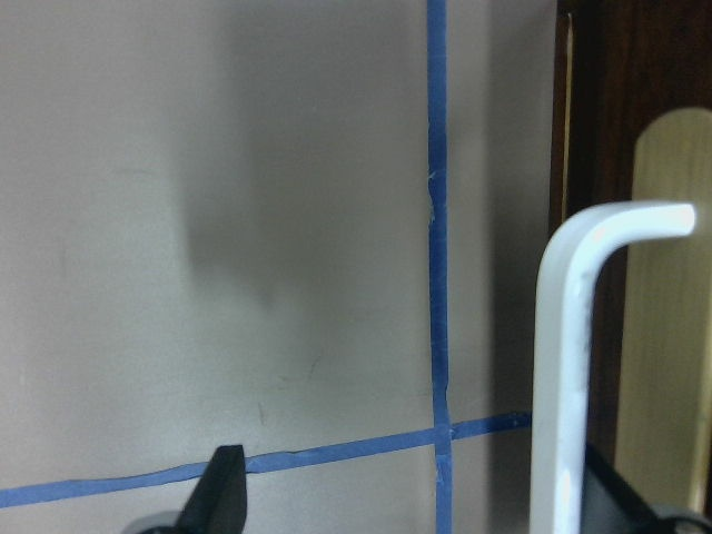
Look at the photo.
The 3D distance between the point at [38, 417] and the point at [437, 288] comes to 8.7 inches.
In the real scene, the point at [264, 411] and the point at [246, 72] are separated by 7.0 inches, point to point.
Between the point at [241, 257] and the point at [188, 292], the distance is 1.3 inches.
